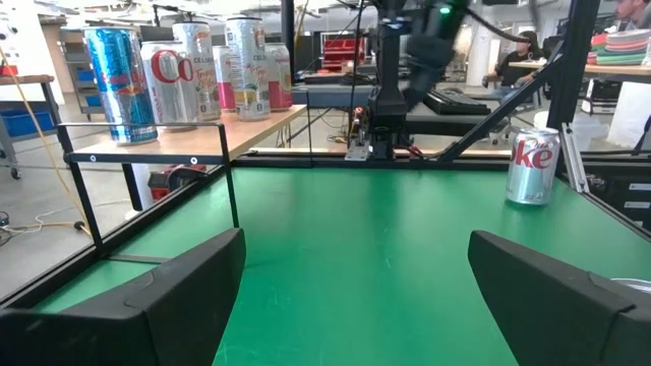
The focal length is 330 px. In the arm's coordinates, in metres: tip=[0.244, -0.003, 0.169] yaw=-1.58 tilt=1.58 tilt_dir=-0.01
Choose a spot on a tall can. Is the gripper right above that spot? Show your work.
Tall can: at (112, 42)
Spot straight below the gripper: below the image
Gap right in the image ≈ -0.253 m
Gap up in the image ≈ 0.299 m
Image right, in the arm's axes = (cos(yaw), sin(yaw)) = (cos(-1.58), sin(-1.58)) = (-0.009, -1.000)
Image up, in the arm's axes = (-sin(yaw), cos(yaw)) = (1.000, -0.009)
Move = gap right × image right + gap up × image up = -0.253 × (-0.009, -1.000) + 0.299 × (1.000, -0.009) = (0.301, 0.250) m
New position = tip + move = (0.244, -0.003) + (0.301, 0.250) = (0.545, 0.247) m
Distance to move = √(0.301² + 0.250²) = 0.391 m
Lined up (within 0.02 m)? 0.391 ≥ 0.02, so no
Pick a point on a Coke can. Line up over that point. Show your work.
Coke can: at (168, 65)
Spot straight below the gripper: below the image
Gap right in the image ≈ -0.228 m
Gap up in the image ≈ 0.374 m
Image right, in the arm's axes = (cos(yaw), sin(yaw)) = (cos(-1.58), sin(-1.58)) = (-0.009, -1.000)
Image up, in the arm's axes = (-sin(yaw), cos(yaw)) = (1.000, -0.009)
Move = gap right × image right + gap up × image up = -0.228 × (-0.009, -1.000) + 0.374 × (1.000, -0.009) = (0.376, 0.225) m
New position = tip + move = (0.244, -0.003) + (0.376, 0.225) = (0.620, 0.222) m
Distance to move = √(0.376² + 0.225²) = 0.438 m
Lined up already (within 0.02 m)? 0.438 ≥ 0.02, so no
